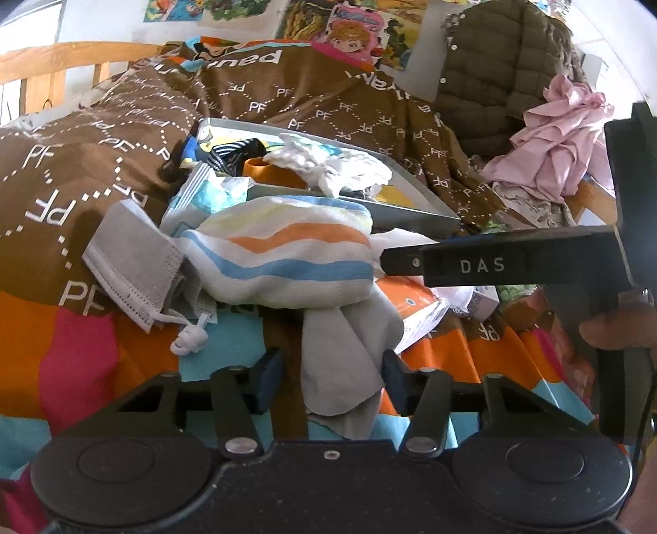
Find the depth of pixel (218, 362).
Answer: 137 mm
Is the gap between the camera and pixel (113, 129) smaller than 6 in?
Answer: No
